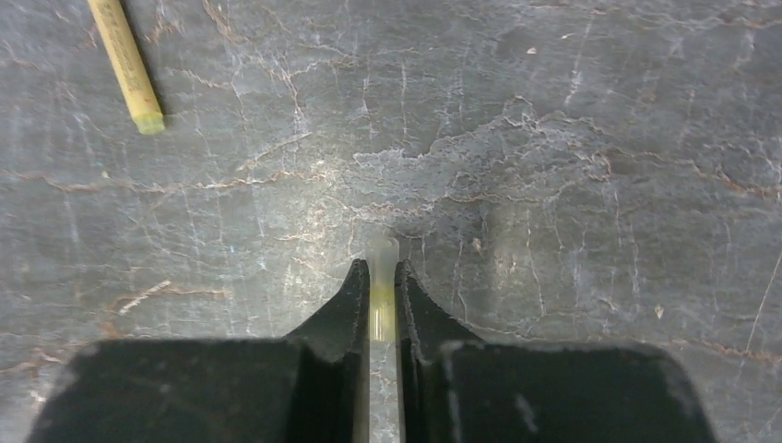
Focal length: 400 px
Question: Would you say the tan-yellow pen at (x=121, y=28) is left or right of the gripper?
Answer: My answer: left.

